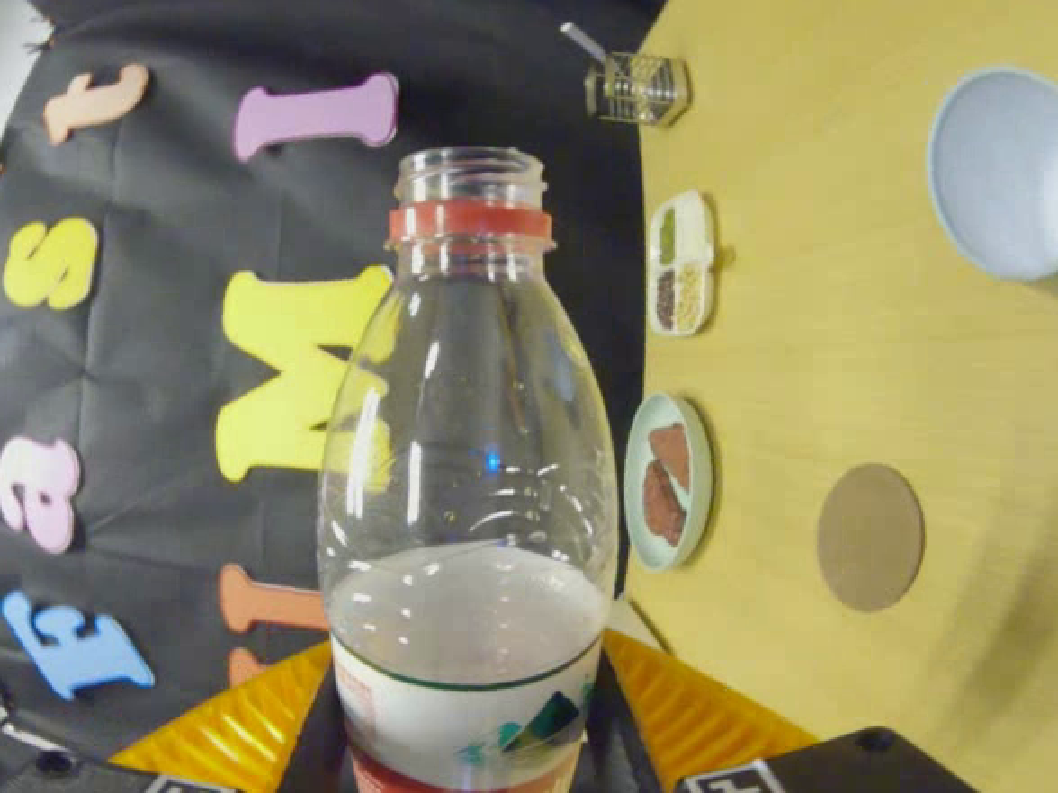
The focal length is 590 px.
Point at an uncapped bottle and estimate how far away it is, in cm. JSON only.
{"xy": [468, 529], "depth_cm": 9.8}
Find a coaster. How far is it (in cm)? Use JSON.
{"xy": [873, 536], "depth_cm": 27.4}
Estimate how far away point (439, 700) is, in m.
0.10
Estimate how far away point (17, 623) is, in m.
0.94
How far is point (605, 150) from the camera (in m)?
0.78
